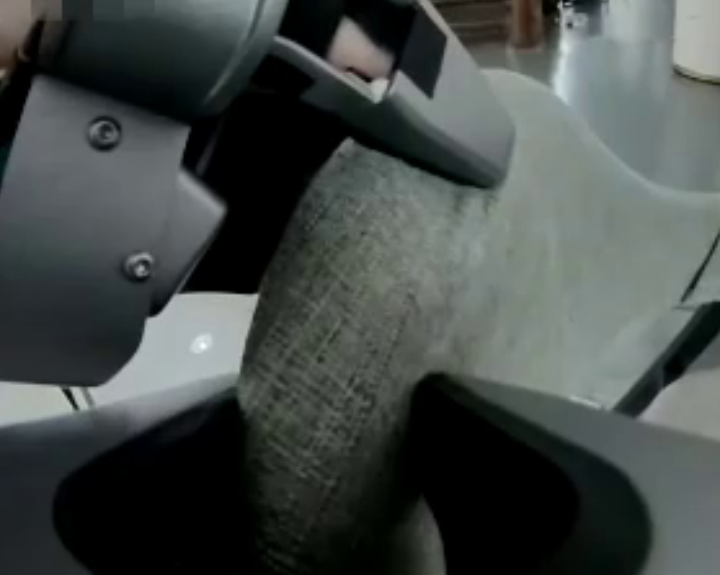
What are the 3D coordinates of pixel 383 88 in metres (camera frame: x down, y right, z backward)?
(-0.052, 0.006, -0.093)

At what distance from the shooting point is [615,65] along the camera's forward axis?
1.38 m

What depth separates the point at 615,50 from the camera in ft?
5.10

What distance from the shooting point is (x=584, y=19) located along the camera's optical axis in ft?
7.14

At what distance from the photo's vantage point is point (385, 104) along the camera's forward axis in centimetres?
9.4

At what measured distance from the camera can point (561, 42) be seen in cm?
179.7

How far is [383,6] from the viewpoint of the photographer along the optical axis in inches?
3.44

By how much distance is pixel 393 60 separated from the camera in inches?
3.64

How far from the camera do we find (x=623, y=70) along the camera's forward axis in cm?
132.8

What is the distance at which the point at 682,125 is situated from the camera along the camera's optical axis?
3.049ft
